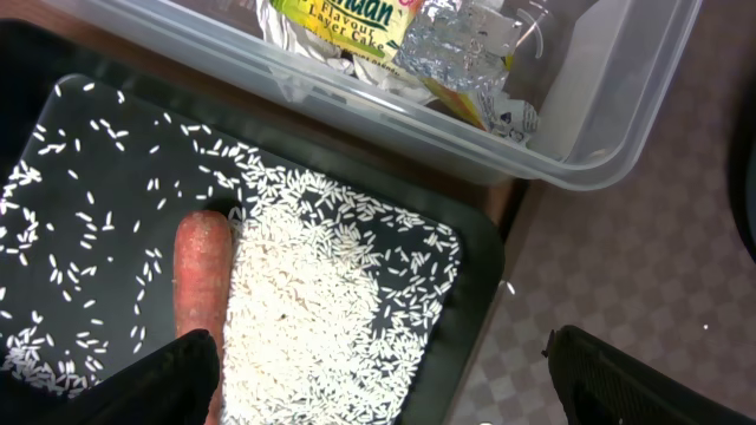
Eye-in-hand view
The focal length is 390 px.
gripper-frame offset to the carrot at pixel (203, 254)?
8.5 cm left, then 2.7 cm down, then 8.7 cm forward
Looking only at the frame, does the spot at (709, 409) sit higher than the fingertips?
no
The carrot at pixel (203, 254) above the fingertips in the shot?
yes
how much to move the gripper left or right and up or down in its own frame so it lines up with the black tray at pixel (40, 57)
18.3 cm left, then 5.8 cm up
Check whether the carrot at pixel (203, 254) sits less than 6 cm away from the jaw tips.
no
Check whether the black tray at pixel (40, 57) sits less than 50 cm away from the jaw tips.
yes
